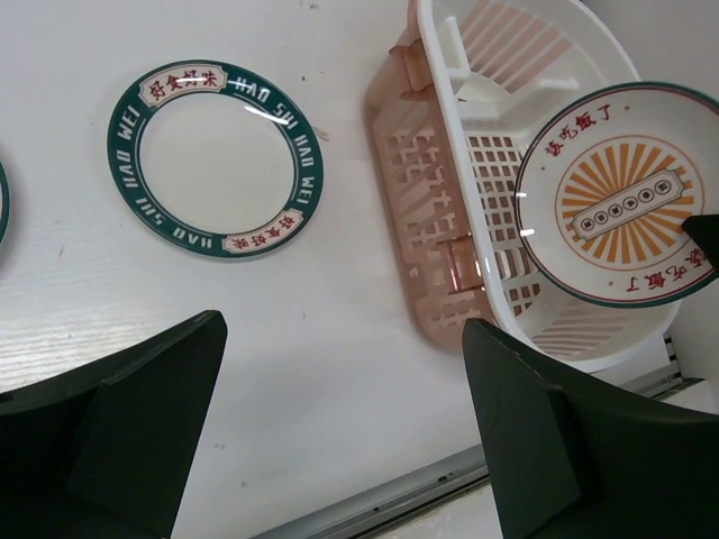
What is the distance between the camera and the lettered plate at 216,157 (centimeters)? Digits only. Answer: 43.4
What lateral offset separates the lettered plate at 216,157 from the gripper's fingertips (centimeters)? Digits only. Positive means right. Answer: -13.8
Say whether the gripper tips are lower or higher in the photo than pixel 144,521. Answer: Higher.
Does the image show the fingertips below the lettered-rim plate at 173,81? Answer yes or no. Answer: Yes.
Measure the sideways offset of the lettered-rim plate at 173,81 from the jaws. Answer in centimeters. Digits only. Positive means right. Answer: -17.4
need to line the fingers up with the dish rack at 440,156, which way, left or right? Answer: right
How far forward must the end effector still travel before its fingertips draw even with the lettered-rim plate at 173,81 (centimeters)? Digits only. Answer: 32.2
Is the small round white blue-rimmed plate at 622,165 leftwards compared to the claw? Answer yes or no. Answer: No.
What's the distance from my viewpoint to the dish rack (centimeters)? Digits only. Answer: 38.0
